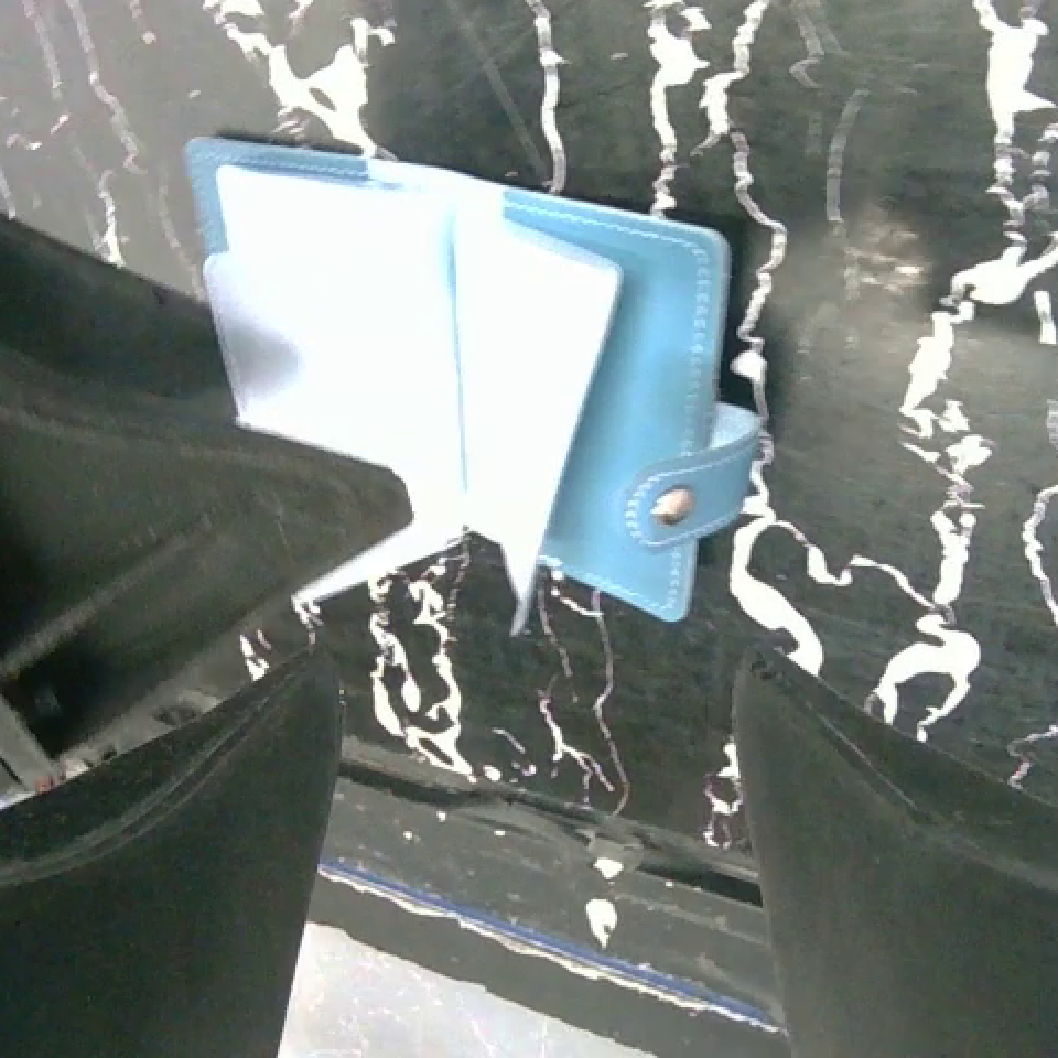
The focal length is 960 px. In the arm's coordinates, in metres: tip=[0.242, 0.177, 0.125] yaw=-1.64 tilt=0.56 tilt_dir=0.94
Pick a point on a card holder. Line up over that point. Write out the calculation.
Card holder: at (470, 320)
Going straight down, the gripper lands at: (733, 408)
Gap right in the picture ~ -0.070 m
Gap up in the picture ~ 0.010 m
Picture right, in the arm's axes = (cos(yaw), sin(yaw)) = (cos(-1.64), sin(-1.64)) = (-0.069, -0.998)
Picture up, in the arm's axes = (-sin(yaw), cos(yaw)) = (0.998, -0.069)
Move = gap right * picture right + gap up * picture up = -0.070 * (-0.069, -0.998) + 0.010 * (0.998, -0.069) = (0.015, 0.069) m
Goal = tip + move = (0.242, 0.177) + (0.015, 0.069) = (0.257, 0.246) m
Length of the move = sqrt(0.015**2 + 0.069**2) = 0.071 m
Lined up before the move (within 0.02 m)? 0.071 >= 0.02, so no
